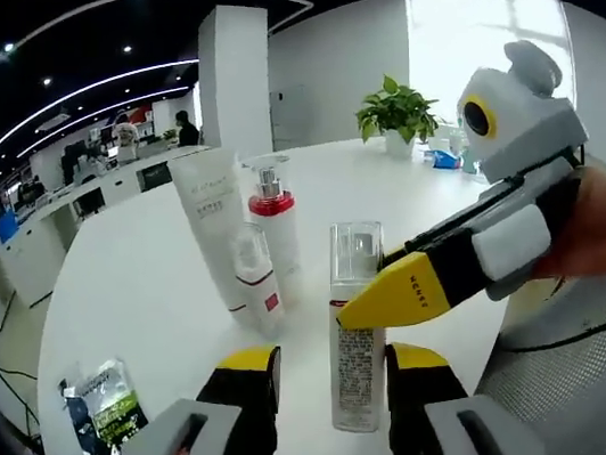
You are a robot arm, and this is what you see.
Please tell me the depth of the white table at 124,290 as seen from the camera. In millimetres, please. 316 millimetres
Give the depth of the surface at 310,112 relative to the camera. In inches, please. 116.0 inches
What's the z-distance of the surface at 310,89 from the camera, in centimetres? 281.4 centimetres
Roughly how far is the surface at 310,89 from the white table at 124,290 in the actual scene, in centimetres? 317.4 centimetres
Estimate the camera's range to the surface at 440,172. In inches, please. 29.7 inches
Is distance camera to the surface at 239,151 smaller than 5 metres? yes
